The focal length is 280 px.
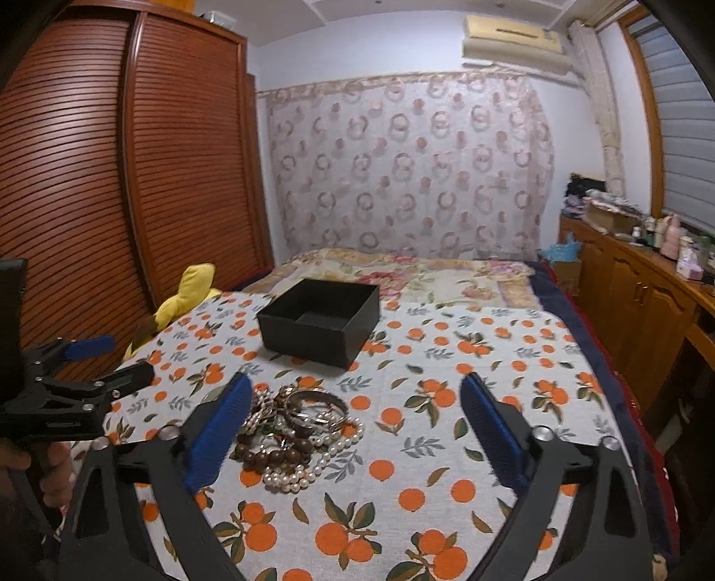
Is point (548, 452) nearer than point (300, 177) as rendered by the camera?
Yes

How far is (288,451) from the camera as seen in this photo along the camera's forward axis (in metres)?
0.203

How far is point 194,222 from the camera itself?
956 mm

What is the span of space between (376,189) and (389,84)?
0.910 meters

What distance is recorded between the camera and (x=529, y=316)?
387mm

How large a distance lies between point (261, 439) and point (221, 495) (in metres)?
0.073

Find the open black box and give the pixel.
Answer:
[321, 322]

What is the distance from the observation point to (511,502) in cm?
14.8

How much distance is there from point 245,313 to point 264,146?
2.165 meters

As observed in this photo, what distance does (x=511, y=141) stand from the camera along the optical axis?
158.1 cm

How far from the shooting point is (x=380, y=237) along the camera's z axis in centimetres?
222.6

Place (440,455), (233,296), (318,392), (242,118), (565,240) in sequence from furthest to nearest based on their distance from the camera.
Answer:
(565,240) > (242,118) > (233,296) > (318,392) > (440,455)

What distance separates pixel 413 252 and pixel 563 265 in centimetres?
119.8

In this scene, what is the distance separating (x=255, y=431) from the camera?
0.782 ft

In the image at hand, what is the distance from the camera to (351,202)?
7.055 ft

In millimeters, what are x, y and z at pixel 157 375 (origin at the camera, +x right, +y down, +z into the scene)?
(-291, 108, 317)

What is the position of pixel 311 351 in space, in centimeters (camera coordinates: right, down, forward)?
(-5.4, 6.1, 33.2)

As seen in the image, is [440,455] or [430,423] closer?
[440,455]
